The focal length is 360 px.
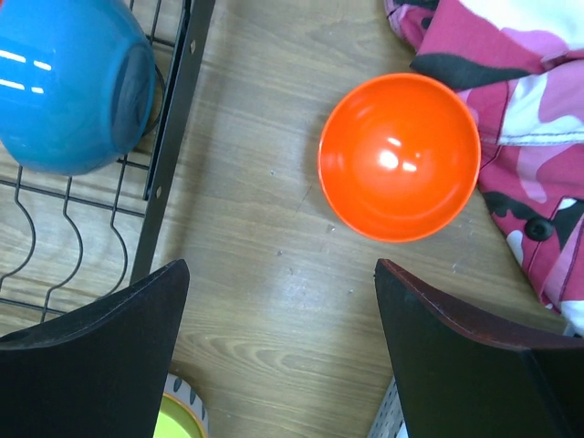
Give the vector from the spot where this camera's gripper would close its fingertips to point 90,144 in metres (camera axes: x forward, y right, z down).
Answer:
(0.045, -0.105, -0.061)

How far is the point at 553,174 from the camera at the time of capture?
9.98 inches

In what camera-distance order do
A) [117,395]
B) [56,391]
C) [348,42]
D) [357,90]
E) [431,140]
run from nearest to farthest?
[56,391] → [117,395] → [357,90] → [431,140] → [348,42]

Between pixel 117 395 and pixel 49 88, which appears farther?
pixel 49 88

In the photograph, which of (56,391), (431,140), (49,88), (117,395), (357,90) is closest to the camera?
(56,391)

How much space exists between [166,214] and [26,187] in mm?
106

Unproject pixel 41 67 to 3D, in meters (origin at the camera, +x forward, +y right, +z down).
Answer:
(0.162, -0.116, -0.071)

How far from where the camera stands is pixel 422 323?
3.67 inches

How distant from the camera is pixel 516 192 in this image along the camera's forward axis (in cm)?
27.5

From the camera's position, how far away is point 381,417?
0.308 m

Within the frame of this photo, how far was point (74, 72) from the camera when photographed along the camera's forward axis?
0.170 meters

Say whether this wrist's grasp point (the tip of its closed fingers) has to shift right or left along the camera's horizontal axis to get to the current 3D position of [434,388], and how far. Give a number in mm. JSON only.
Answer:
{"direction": "right", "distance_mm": 40}

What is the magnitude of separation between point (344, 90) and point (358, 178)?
7.5cm

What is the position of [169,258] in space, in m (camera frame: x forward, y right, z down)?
(0.299, -0.105, 0.032)

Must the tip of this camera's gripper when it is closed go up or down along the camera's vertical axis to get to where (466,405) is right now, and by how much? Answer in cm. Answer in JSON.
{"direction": "down", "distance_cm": 1.7}

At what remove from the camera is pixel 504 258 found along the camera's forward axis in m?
0.316

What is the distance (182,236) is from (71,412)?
9.09 inches

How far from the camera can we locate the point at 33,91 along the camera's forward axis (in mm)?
165

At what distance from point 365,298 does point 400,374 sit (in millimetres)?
203

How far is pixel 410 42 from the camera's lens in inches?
10.12

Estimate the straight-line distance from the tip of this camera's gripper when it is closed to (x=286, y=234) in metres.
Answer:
0.153

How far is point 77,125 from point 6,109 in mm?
28

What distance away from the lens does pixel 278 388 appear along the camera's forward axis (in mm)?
325

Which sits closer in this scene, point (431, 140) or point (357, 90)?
point (357, 90)

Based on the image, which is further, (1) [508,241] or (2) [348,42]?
(1) [508,241]

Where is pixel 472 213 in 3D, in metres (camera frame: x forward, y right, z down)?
(0.308, 0.154, -0.007)
